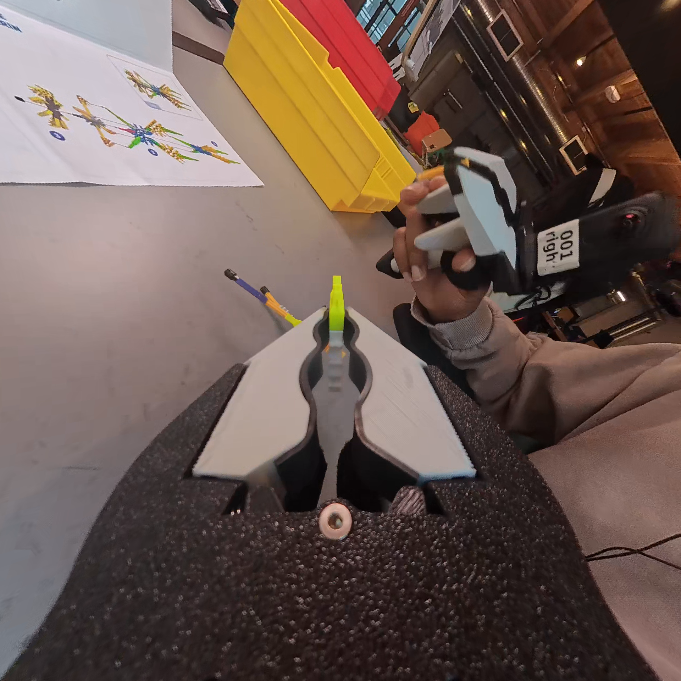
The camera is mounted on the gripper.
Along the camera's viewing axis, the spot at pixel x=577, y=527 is 0.23 m out.
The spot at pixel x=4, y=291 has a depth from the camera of 0.12 m.
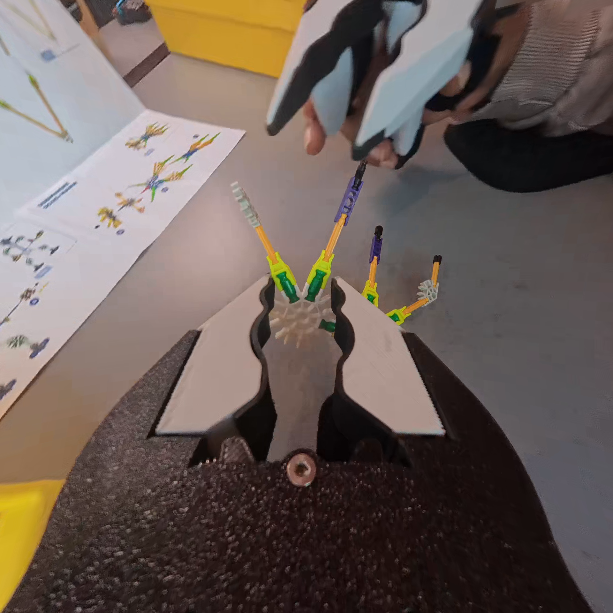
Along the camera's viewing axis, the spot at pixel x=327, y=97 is 0.15 m out.
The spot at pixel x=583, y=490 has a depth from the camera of 0.14 m.
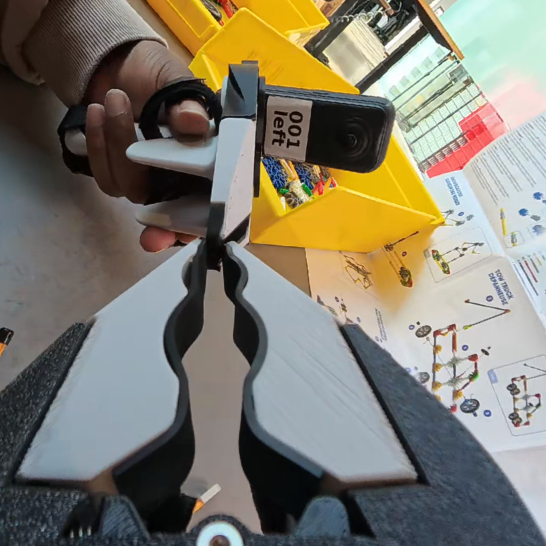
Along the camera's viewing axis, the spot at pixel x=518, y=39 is 4.93 m out.
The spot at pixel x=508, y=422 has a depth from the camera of 0.41 m.
